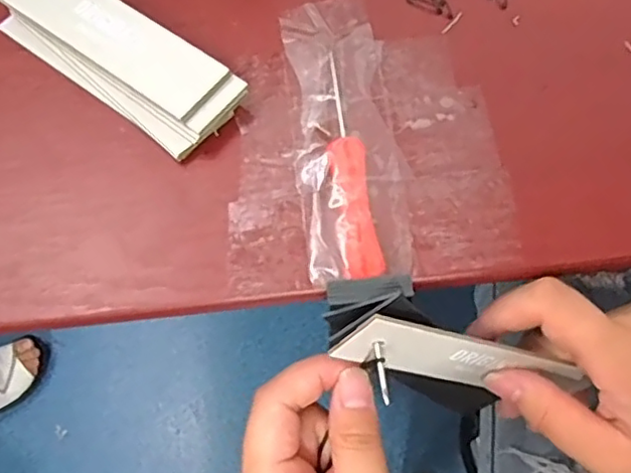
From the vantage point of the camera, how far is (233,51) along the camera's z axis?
0.295 meters

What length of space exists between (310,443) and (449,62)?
0.176 metres

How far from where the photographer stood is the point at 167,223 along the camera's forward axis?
0.842 ft

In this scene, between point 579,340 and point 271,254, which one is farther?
point 271,254

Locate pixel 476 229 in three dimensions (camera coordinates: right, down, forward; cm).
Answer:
(6.4, -0.3, 24.7)

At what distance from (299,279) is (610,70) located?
0.552 feet

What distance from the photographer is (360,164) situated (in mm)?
259

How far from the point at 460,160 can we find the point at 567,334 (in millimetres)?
82

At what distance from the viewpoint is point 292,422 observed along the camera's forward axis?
0.231 m

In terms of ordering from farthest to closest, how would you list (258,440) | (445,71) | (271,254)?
(445,71), (271,254), (258,440)

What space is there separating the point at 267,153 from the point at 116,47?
83 millimetres

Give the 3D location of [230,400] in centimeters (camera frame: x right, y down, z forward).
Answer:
(-13.6, 26.3, 100.0)

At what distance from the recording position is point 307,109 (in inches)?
10.86

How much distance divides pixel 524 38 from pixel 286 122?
0.118 meters

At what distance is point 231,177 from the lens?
0.874 ft

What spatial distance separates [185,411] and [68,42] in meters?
0.815

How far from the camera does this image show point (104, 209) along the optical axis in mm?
261

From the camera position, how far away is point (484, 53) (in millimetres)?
282

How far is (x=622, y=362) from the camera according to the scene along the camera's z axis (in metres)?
0.222

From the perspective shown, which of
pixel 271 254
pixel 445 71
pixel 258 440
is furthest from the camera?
pixel 445 71

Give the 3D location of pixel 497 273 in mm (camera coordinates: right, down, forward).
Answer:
(71, 14, 240)

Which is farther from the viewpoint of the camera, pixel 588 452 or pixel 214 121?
pixel 214 121

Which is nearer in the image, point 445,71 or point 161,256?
point 161,256
